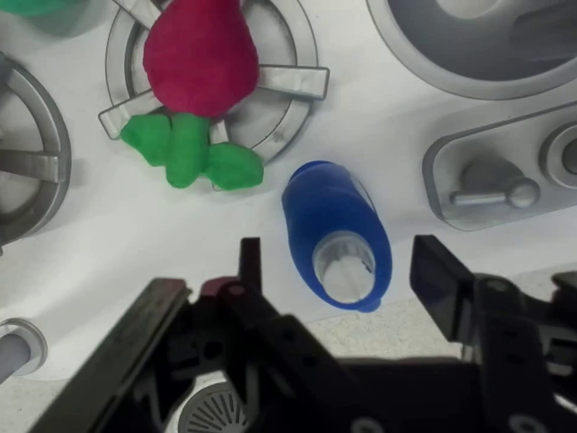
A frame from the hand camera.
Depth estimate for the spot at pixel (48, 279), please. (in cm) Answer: 30.7 centimetres
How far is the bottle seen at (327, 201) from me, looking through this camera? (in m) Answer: 0.195 metres
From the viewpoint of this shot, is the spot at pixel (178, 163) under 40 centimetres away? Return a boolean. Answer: true
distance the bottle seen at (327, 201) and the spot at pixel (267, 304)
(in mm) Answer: 90 millimetres
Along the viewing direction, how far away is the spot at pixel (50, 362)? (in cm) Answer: 32.1 centimetres
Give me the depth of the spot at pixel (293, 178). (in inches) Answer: 10.3 inches
